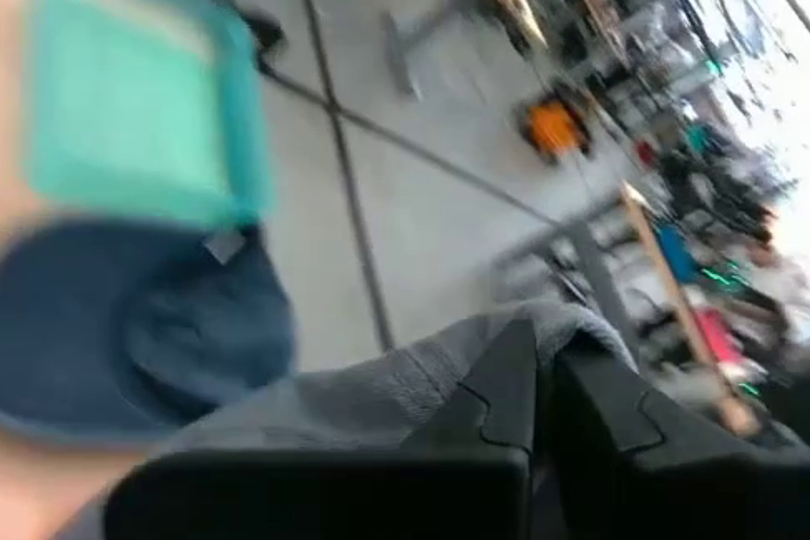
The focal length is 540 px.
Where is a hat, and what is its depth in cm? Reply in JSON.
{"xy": [131, 331], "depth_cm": 40.4}
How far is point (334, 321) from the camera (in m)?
1.80
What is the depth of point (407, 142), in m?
2.77
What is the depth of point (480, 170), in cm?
337.3
